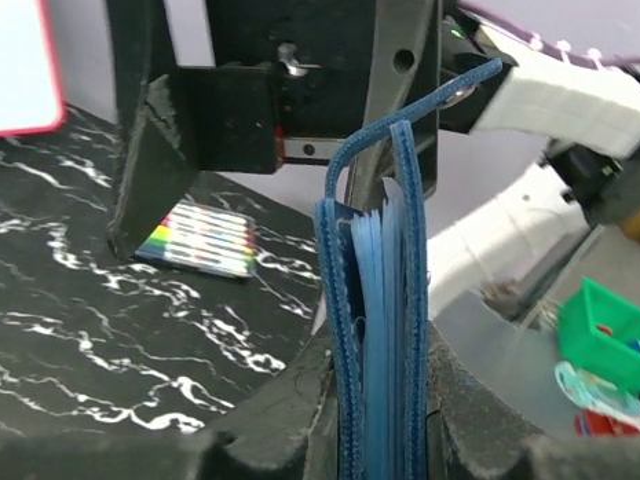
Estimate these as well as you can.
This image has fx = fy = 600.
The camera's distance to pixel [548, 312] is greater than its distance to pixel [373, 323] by 33.7 inches.
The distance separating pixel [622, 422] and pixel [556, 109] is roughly 23.5 inches.
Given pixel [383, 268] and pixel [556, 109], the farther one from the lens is pixel [556, 109].
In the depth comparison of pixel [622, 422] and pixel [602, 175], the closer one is pixel [602, 175].
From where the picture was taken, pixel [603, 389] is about 33.9 inches away.
